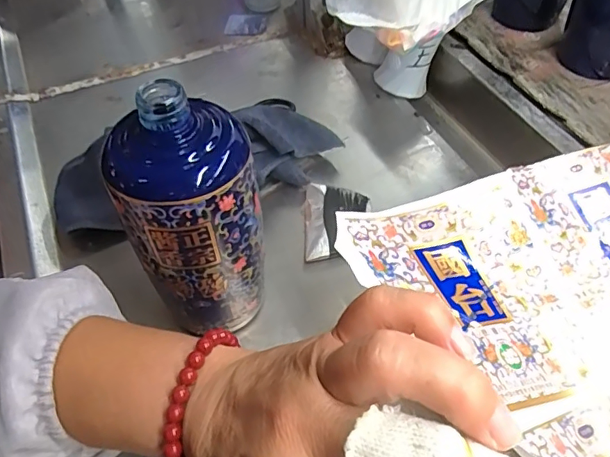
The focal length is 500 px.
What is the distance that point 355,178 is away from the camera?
481 mm

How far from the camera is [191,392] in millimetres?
215

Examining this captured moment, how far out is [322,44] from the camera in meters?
0.616

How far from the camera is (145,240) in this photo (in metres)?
0.284

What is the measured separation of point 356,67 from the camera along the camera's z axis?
59.3 centimetres

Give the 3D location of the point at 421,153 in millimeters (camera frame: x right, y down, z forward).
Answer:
(118, -76, 505)

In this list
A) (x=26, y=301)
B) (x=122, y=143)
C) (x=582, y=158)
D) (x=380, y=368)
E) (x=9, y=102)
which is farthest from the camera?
(x=9, y=102)

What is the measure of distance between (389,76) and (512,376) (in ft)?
1.181

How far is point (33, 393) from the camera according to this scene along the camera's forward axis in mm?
238

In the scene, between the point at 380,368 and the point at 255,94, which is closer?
the point at 380,368

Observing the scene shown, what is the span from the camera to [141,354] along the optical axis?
0.233 meters

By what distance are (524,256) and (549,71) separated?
25.6 centimetres

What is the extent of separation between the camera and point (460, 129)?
0.583 meters

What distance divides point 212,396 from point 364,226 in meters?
0.166

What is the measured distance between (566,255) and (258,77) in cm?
39.0

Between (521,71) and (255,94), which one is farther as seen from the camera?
(255,94)

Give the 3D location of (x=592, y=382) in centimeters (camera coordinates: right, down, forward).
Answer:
(17.3, 9.3, 30.3)

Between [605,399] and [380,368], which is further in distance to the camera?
[605,399]

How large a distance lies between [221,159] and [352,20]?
0.127 m

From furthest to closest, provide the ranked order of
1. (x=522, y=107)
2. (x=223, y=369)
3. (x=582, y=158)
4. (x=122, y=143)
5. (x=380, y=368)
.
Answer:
(x=522, y=107), (x=582, y=158), (x=122, y=143), (x=223, y=369), (x=380, y=368)

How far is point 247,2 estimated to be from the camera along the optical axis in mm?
693

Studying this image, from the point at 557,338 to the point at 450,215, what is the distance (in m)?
0.105

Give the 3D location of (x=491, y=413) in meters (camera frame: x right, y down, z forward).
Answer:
(0.052, 0.052, 0.141)
